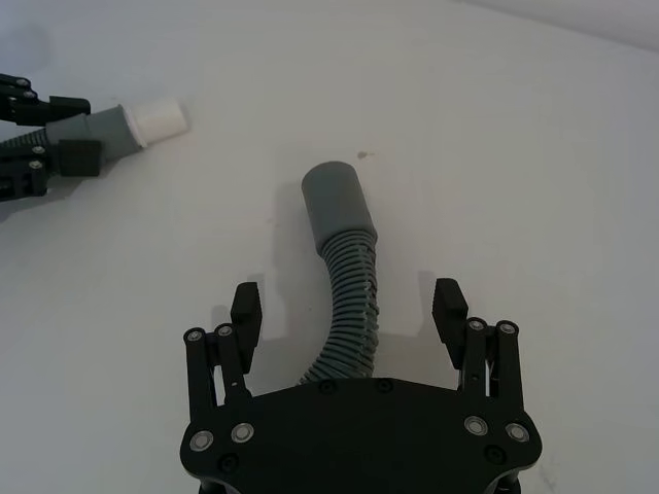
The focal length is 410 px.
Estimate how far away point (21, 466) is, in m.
0.144
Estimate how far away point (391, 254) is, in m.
0.174
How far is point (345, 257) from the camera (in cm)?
14.9
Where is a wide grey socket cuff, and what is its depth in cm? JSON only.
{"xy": [335, 204], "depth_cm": 15.4}
